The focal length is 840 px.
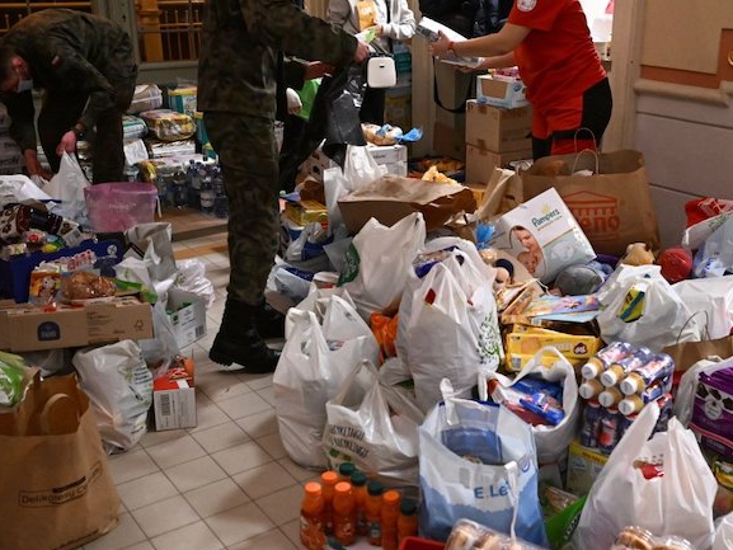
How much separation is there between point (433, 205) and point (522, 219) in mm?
318

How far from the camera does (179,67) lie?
5.42 m

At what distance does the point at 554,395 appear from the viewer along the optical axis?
7.43 feet

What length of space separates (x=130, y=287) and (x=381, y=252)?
83 centimetres

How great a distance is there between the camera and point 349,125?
4146 millimetres

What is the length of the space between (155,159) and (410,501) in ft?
10.9

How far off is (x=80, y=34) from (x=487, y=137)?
7.53 feet

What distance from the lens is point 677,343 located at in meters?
2.42

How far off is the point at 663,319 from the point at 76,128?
2478 millimetres

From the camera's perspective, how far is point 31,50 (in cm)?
342

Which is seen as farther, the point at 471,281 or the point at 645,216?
the point at 645,216

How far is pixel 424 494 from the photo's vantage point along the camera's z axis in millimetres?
1929

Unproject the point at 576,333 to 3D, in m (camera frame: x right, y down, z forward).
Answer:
(0.65, 0.18, 2.59)

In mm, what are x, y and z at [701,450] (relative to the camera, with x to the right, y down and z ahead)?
(902, 471, 2228)

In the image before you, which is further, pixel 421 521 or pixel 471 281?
pixel 471 281

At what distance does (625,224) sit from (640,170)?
0.20m

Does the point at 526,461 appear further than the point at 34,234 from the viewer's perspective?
No

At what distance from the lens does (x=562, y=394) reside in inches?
89.8

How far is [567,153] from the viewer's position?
3.37 metres

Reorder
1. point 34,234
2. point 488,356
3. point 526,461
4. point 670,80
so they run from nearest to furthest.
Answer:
point 526,461 < point 488,356 < point 34,234 < point 670,80

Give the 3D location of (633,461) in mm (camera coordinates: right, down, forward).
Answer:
(607, 424, 1888)

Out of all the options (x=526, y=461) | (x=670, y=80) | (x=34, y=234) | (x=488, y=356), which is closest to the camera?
(x=526, y=461)

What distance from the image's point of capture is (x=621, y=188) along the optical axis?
305 cm
